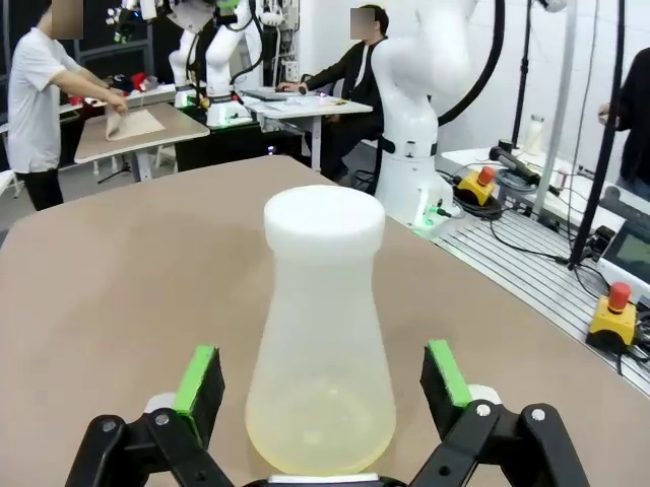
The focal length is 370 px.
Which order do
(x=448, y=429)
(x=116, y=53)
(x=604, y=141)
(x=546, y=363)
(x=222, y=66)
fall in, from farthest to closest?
1. (x=116, y=53)
2. (x=222, y=66)
3. (x=604, y=141)
4. (x=546, y=363)
5. (x=448, y=429)

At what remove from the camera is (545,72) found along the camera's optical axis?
1883 millimetres

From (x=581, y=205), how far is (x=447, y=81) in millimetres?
589

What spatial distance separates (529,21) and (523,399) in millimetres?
1426

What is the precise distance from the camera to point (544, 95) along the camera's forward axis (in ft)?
6.400

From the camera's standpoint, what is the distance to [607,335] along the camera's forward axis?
44.3 centimetres

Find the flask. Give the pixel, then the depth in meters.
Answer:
(320,345), 0.156 meters

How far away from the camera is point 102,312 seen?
1.092 ft

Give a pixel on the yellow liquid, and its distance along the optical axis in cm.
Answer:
(320, 446), 18.1 cm

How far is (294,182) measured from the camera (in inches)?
24.87

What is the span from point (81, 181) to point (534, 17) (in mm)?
4205

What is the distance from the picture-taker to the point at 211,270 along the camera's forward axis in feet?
1.331

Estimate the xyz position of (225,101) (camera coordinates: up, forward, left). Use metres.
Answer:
(0.692, 1.582, 0.457)

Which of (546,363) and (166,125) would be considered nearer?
(546,363)

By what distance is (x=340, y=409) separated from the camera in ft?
0.561

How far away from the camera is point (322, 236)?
131mm

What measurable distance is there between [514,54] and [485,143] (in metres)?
0.726

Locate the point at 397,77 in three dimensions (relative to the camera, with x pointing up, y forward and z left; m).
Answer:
(0.330, 0.642, -0.141)

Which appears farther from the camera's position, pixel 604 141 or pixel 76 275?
pixel 604 141
